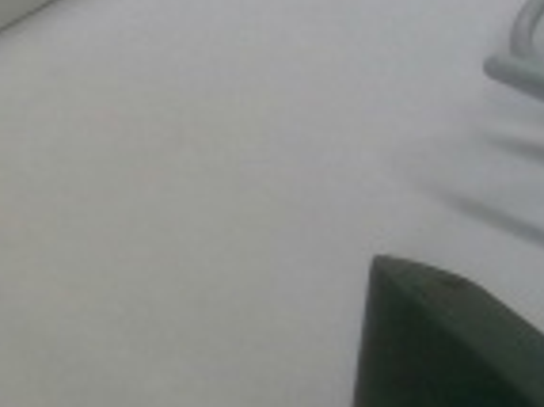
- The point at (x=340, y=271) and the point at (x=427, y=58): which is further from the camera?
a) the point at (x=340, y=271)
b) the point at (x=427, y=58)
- b)
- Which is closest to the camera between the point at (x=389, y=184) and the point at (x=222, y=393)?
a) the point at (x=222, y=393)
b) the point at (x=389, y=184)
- a)
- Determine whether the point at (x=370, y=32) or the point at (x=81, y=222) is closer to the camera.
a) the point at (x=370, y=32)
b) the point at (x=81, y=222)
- b)
